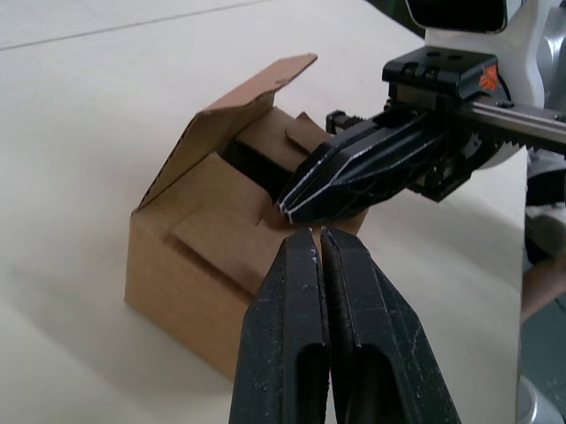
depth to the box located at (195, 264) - 11.2 cm
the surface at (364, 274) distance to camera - 6.9 cm
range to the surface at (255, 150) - 15.2 cm
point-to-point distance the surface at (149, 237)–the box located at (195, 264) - 1.7 cm
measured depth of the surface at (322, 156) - 12.5 cm
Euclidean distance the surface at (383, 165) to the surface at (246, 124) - 6.5 cm
